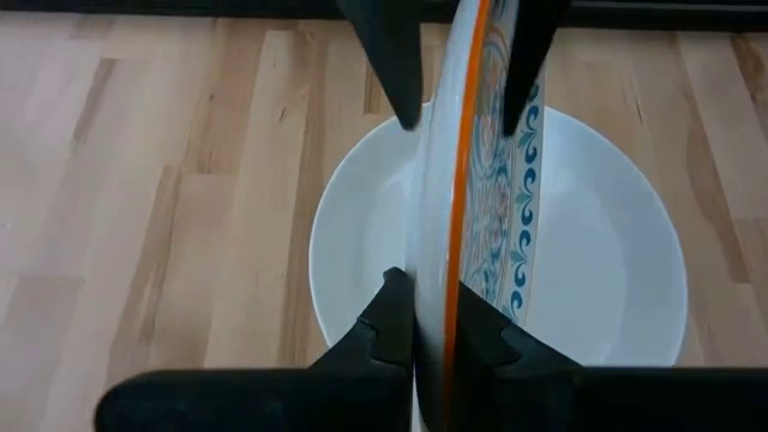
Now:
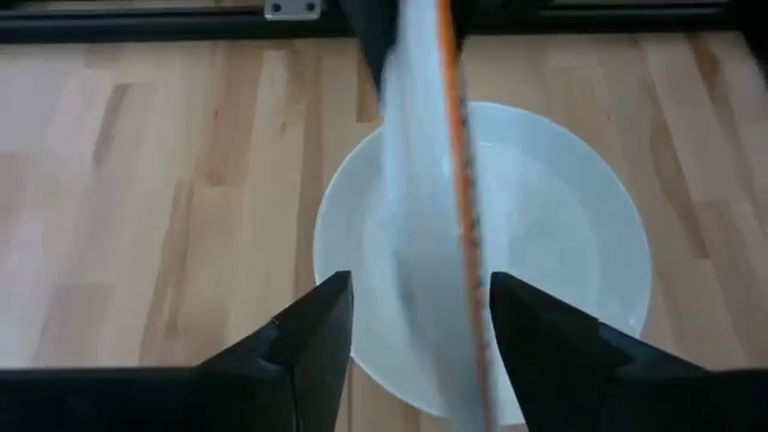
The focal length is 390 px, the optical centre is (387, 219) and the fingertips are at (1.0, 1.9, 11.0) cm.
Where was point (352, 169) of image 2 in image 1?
[356, 163]
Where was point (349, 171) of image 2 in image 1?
[353, 164]
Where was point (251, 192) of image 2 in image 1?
[244, 183]
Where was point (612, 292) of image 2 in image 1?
[642, 312]
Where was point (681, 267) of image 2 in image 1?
[718, 289]
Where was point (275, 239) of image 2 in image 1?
[267, 236]
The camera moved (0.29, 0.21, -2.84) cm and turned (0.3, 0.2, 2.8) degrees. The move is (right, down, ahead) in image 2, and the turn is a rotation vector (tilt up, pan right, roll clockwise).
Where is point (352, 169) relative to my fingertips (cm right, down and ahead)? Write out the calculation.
Match in image 1: (356, 163)
Lens distortion: small
Without the rotation = (356, 163) rotated by (-0.3, -0.2, -2.8) degrees = (352, 167)
Shift in y = 167 - 169 = -2 px, too small to triangulate
Depth ≈ 28.7 cm
Right of the camera = (x - centre x) × depth / focal length = (352 - 387) × 28.7 / 390 = -2.6 cm
Down from the camera = (y - centre y) × depth / focal length = (169 - 219) × 28.7 / 390 = -3.7 cm
Offset = (right, down, depth) - fingertips = (-2.6, -3.7, 28.7) - (1.0, 1.9, 11.0) = (-3.6, -5.6, 17.7) cm
Would closing now pinch that exact spot? no
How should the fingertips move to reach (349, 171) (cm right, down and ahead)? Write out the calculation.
Match in image 1: (353, 164)
Lens distortion: small
Without the rotation = (353, 164) rotated by (-0.3, -0.2, -2.8) degrees = (349, 168)
Shift in y = 168 - 171 = -3 px, too small to triangulate
Depth ≈ 28.7 cm
Right of the camera = (x - centre x) × depth / focal length = (349 - 387) × 28.7 / 390 = -2.8 cm
Down from the camera = (y - centre y) × depth / focal length = (171 - 219) × 28.7 / 390 = -3.5 cm
Offset = (right, down, depth) - fingertips = (-2.8, -3.5, 28.7) - (1.0, 1.9, 11.0) = (-3.8, -5.4, 17.7) cm
Would closing now pinch that exact spot? no
